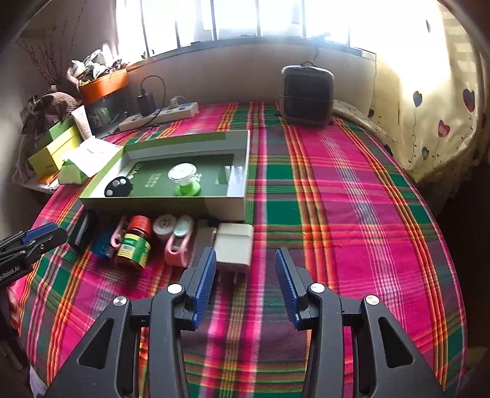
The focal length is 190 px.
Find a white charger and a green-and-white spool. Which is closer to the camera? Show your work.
White charger: at (234, 246), depth ≈ 15.8 cm
Green-and-white spool: at (184, 181), depth ≈ 20.8 cm
Comparison: 15.8 < 20.8
Closer to the camera: white charger
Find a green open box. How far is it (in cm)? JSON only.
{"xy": [165, 204], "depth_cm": 18.9}
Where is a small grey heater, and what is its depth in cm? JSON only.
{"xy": [306, 95], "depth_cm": 32.8}
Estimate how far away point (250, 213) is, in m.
0.21
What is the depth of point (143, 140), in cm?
38.6
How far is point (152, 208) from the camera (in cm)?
19.6
